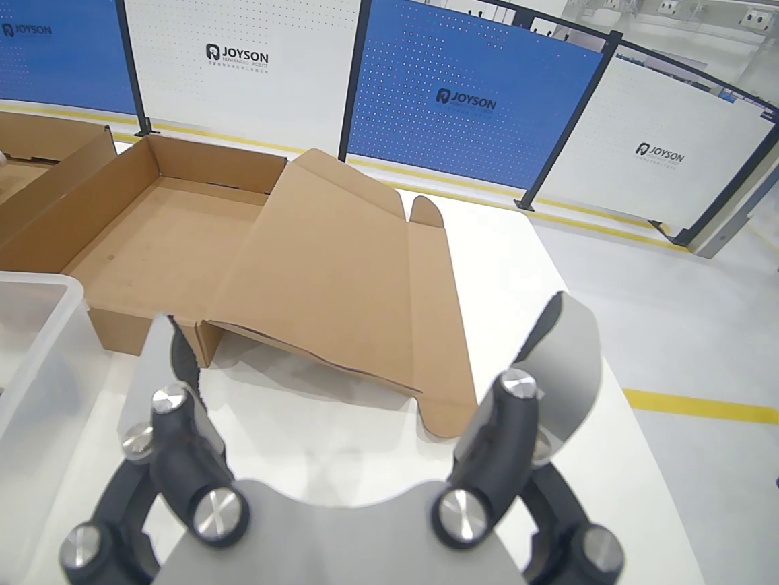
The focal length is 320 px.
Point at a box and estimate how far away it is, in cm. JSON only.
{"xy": [308, 258], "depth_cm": 34.8}
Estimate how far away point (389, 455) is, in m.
0.270
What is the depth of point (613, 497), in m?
0.271
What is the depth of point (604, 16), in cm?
222.0
